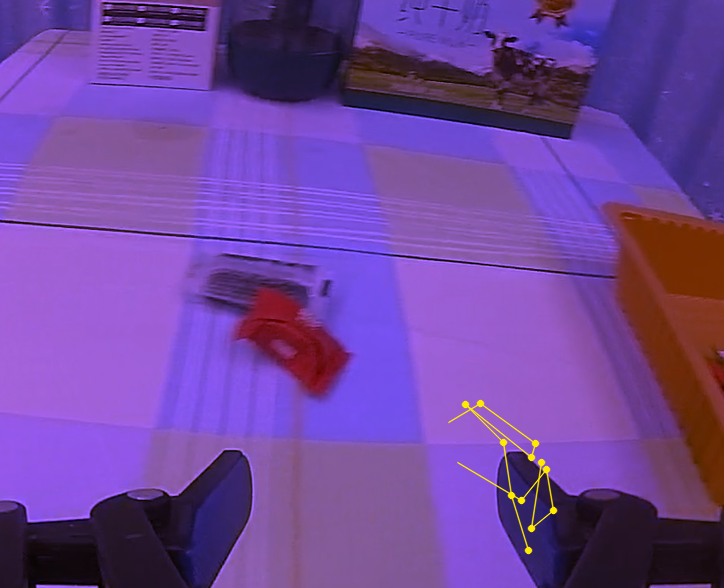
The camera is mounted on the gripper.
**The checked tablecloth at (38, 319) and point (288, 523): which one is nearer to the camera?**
point (288, 523)

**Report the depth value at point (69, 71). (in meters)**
0.650m

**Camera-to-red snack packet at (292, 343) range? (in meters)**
0.378m

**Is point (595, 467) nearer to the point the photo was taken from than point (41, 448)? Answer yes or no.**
no

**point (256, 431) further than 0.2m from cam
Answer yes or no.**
yes

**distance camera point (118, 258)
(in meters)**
0.433m

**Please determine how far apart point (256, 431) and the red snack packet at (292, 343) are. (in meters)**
0.056m

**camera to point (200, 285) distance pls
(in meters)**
0.410m

